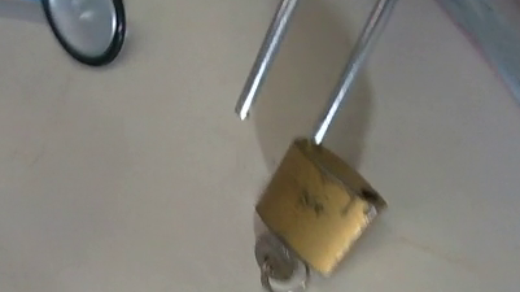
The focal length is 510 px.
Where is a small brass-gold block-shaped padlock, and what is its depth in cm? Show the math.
Pixel: (317, 205)
Endpoints: (276, 171), (357, 238)
Size in the image = √((357 - 276)² + (238 - 171)²) = 105 px
Real size ≈ 2.9 cm
Distance from the camera = focal length × real size / size in the image = 510 × 2.9 / 105 = 14.1 cm
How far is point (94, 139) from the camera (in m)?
0.209
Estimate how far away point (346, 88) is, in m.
0.145
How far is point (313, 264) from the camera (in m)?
0.138
